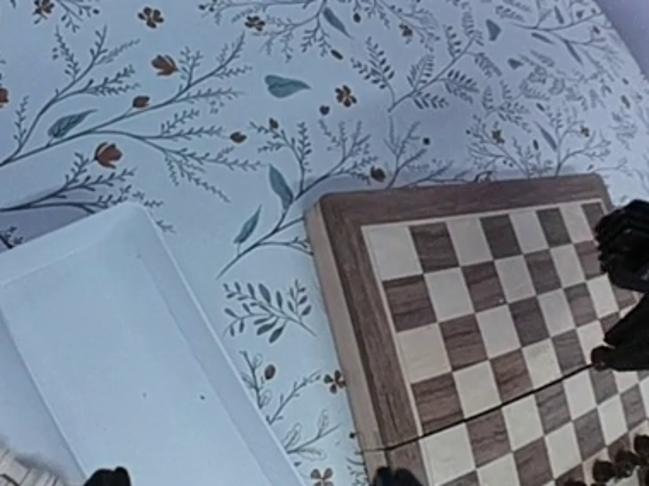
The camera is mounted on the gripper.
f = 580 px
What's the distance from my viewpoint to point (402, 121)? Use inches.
16.2 inches
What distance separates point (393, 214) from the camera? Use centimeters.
34.3 centimeters
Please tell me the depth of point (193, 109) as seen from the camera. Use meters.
0.334 meters
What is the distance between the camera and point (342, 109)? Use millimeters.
388 millimeters
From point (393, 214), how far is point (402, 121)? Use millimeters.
98 millimeters
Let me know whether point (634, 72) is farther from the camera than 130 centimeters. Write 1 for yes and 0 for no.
0
